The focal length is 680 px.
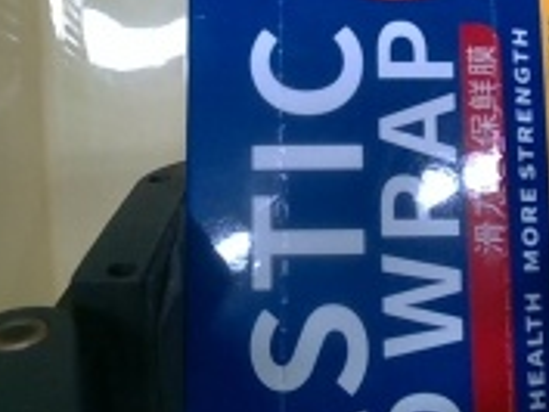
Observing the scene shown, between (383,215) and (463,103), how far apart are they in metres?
0.018

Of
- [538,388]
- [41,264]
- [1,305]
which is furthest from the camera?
[41,264]

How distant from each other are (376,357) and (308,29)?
0.043 m

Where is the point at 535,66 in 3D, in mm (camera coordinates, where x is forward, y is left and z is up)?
(87, -35, 19)

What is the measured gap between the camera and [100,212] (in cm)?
36.0

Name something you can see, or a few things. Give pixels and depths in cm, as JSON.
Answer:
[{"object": "box", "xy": [367, 230], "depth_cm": 8.6}, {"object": "tub", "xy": [88, 13], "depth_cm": 35.0}]

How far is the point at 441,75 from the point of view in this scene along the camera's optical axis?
0.087 metres

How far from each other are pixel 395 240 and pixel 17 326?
4.5cm

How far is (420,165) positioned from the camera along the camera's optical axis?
3.41 inches

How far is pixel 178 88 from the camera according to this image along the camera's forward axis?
0.360 meters

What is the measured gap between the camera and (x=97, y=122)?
1.168ft

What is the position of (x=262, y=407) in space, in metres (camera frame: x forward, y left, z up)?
(0.085, 0.001, -0.025)

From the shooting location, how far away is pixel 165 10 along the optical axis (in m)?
0.355

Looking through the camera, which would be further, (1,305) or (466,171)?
(1,305)

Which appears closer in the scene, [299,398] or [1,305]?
[299,398]

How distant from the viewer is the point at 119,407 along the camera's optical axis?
0.249 feet

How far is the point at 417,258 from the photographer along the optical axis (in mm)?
86

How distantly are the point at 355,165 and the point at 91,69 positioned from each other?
0.293m
